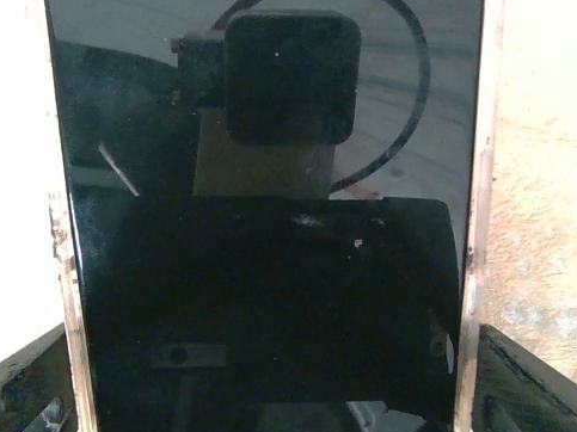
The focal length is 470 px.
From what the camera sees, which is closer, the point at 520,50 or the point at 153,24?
the point at 153,24

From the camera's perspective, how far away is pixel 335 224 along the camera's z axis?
8.0cm

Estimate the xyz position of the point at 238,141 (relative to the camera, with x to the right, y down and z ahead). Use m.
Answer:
(-0.008, -0.012, 0.075)

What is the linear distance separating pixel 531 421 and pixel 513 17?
0.081 m

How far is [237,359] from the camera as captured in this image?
3.33 inches

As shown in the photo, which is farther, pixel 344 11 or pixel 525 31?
pixel 525 31

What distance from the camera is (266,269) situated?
8.1 centimetres

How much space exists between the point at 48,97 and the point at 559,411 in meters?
0.090

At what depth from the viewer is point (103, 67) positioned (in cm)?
7.1

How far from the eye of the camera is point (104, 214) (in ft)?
0.254

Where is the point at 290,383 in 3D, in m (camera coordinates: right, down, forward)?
(0.000, 0.030, 0.086)

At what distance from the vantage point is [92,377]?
0.084m

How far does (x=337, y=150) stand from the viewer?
76mm

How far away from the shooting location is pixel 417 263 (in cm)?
8.3

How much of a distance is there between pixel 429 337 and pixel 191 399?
0.044 metres

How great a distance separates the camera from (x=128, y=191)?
0.251ft

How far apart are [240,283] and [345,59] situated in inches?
1.61

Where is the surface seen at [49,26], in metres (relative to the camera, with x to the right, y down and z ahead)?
(-0.037, -0.030, 0.070)

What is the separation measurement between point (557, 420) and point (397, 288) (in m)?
0.029

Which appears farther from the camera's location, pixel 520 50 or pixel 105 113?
pixel 520 50

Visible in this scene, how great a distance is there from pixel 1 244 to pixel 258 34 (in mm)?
127
